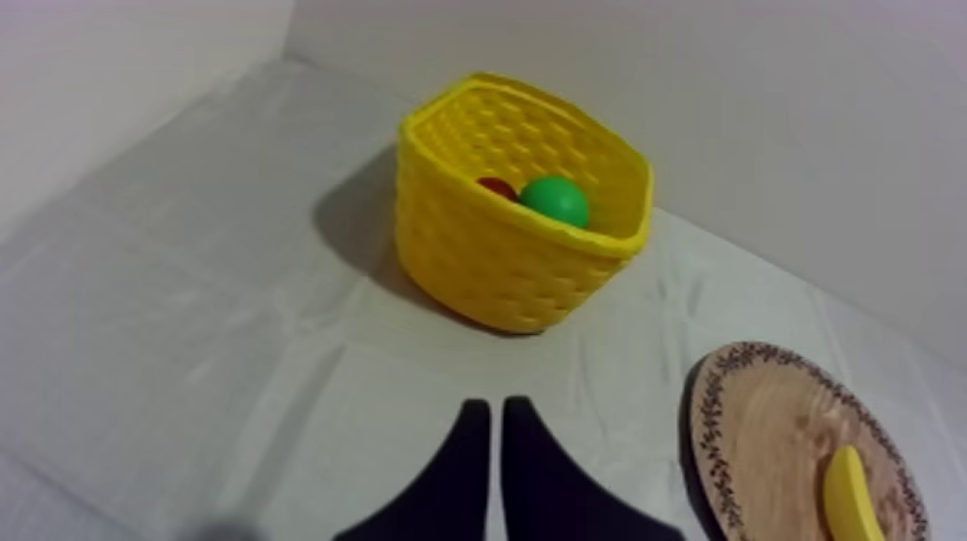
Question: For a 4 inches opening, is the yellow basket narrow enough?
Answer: No

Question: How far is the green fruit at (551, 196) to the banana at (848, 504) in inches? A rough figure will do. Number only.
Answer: 15

